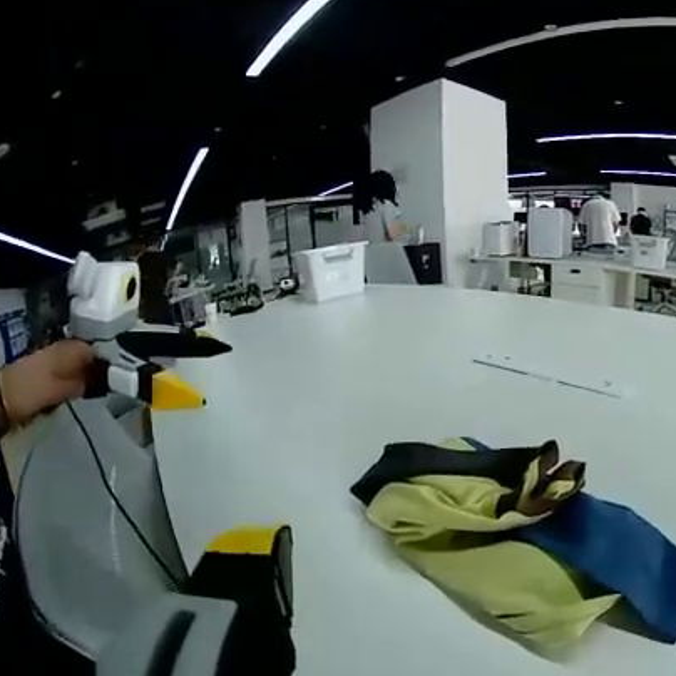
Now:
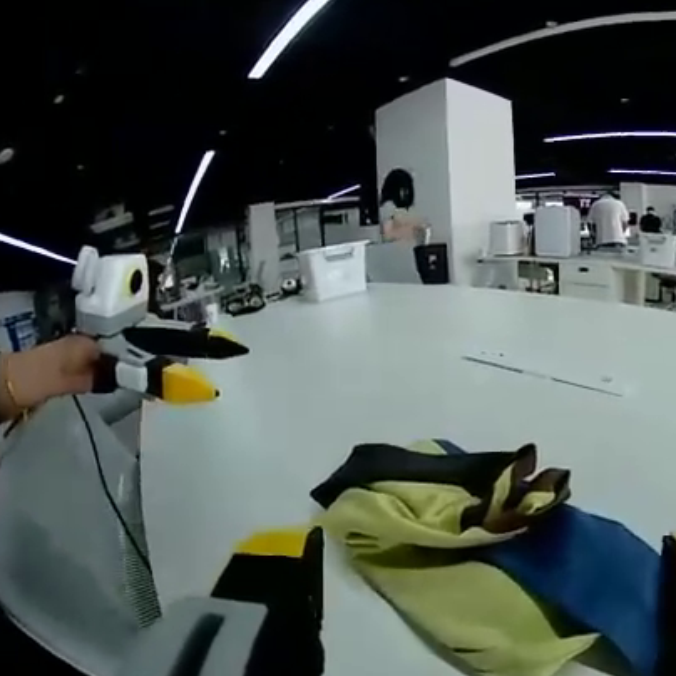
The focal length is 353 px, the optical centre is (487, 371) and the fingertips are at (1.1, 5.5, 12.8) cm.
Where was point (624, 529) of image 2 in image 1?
[633, 513]
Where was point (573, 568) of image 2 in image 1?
[593, 542]
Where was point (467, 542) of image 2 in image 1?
[505, 525]
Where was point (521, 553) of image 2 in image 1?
[549, 531]
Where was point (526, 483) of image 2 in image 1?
[548, 474]
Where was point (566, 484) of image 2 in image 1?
[582, 474]
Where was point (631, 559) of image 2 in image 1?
[641, 537]
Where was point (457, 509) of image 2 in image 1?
[493, 497]
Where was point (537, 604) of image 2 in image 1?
[566, 573]
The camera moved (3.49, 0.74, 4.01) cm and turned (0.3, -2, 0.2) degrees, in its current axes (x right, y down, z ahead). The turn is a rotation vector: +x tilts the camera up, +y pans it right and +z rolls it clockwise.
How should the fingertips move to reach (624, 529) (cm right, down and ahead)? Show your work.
Match in image 1: (633, 513)
Lens distortion: too large to triangulate
Depth by eye ≈ 23.1 cm
Right of the camera ≈ 10.3 cm
Down from the camera ≈ 11.8 cm
Offset = (right, down, depth) − fingertips = (10.3, 11.8, 23.1) − (1.1, 5.5, 12.8) = (9.2, 6.3, 10.3) cm
Between the fingers? no
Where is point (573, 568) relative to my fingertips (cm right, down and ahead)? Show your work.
Match in image 1: (593, 542)
Lens distortion: too large to triangulate
Depth by eye ≈ 19.2 cm
Right of the camera ≈ 5.3 cm
Down from the camera ≈ 12.3 cm
Offset = (right, down, depth) − fingertips = (5.3, 12.3, 19.2) − (1.1, 5.5, 12.8) = (4.2, 6.8, 6.4) cm
Between the fingers? no
